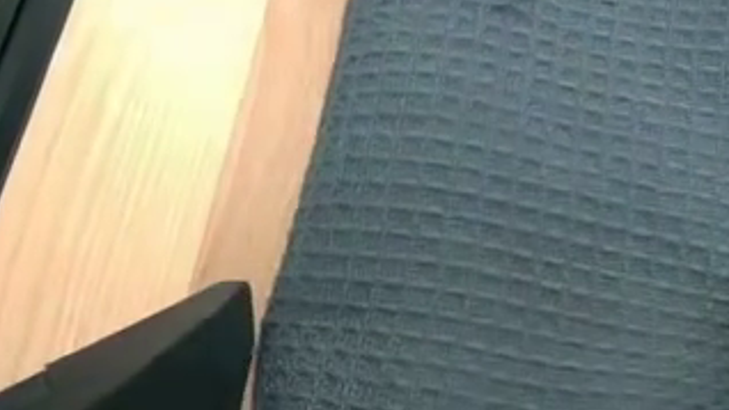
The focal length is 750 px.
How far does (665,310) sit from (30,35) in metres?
0.14

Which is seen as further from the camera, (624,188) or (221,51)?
(221,51)

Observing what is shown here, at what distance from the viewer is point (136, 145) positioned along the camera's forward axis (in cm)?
14.9

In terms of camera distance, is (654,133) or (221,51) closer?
(654,133)

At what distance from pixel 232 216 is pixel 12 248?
0.145 ft

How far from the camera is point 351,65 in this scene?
0.11 metres

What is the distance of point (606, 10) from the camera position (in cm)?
11.2

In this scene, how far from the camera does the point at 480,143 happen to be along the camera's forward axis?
105 millimetres

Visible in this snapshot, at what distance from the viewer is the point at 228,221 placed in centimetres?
13.9

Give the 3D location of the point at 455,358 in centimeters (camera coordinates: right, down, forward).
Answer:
(1.2, 2.0, 9.9)

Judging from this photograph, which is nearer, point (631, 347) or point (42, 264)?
point (631, 347)

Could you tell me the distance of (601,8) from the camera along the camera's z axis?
0.11 m

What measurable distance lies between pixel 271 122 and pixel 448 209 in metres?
0.05

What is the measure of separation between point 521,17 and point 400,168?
0.100 feet

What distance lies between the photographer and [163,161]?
0.480 feet

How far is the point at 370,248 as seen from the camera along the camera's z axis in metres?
0.10

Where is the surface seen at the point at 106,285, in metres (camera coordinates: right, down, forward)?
(-0.046, 0.014, 0.141)

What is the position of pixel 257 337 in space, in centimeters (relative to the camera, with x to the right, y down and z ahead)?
(-1.5, 1.9, 11.1)

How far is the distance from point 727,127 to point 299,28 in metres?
0.08

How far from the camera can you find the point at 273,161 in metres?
0.14

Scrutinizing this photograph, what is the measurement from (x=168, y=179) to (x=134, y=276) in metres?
0.02
